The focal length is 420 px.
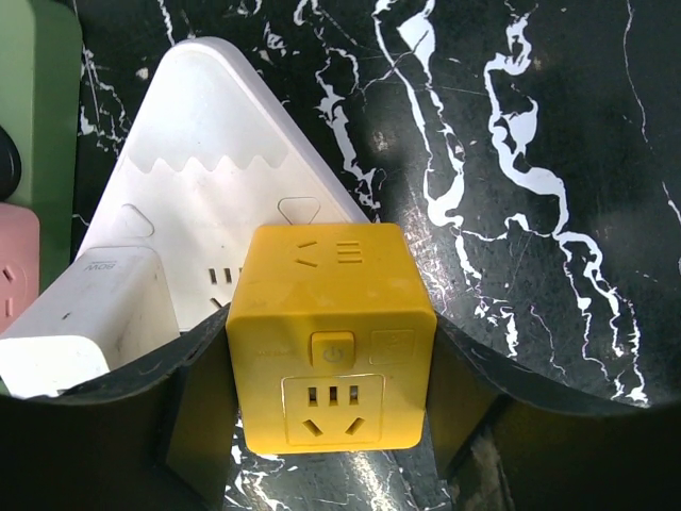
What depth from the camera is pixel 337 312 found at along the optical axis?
0.113 m

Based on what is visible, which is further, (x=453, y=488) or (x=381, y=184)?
(x=381, y=184)

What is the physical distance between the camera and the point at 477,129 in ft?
0.620

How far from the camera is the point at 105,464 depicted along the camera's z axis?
5.7 cm

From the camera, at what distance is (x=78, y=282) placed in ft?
0.475

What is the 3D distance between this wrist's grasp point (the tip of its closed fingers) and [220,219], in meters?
0.059

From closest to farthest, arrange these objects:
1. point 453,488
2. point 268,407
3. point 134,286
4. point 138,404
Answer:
point 138,404 < point 453,488 < point 268,407 < point 134,286

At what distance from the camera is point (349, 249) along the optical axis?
14.1cm

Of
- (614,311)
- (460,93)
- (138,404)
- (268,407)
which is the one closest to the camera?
(138,404)

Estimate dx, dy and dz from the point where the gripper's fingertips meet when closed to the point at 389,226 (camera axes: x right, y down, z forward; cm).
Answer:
(2.0, -3.2, 0.6)

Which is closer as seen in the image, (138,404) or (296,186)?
(138,404)

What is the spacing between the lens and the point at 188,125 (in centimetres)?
14.8

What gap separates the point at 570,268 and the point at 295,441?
162mm

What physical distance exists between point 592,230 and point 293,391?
16.9cm

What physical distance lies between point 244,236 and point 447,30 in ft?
0.404

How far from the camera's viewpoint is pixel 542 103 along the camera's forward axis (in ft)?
0.608

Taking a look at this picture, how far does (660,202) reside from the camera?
0.653 feet

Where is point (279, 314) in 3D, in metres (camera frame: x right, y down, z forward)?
(-0.017, 0.015, 0.112)

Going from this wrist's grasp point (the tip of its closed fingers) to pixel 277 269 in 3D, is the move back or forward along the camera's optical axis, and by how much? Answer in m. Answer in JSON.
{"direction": "back", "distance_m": 0.019}

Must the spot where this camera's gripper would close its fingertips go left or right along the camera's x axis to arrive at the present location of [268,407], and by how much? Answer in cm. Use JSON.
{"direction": "left", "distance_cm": 2.0}

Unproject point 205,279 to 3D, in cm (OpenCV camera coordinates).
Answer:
(-5.7, 0.8, 17.2)

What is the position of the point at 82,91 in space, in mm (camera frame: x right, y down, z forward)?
(-117, -76, 185)

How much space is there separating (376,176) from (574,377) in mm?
158

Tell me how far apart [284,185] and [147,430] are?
4.27 inches

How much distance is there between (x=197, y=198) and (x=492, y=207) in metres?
0.134

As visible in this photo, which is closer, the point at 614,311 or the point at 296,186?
the point at 296,186

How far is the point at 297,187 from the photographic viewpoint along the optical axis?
0.159 metres
